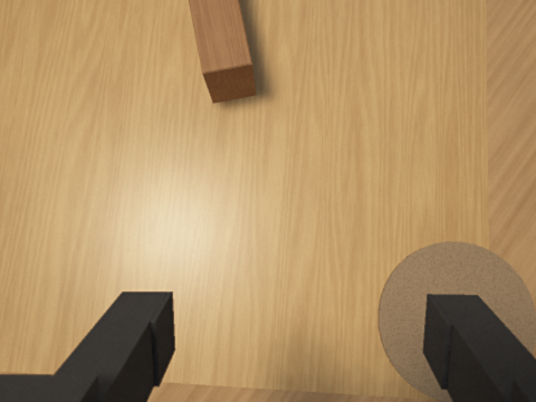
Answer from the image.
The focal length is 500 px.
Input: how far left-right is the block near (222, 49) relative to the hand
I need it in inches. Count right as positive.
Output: -1.6
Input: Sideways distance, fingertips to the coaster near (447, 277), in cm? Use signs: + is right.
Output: 9.0
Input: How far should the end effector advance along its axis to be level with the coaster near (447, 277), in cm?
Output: 15.2
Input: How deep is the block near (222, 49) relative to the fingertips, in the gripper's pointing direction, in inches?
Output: 6.4
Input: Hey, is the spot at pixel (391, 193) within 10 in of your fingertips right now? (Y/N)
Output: Y
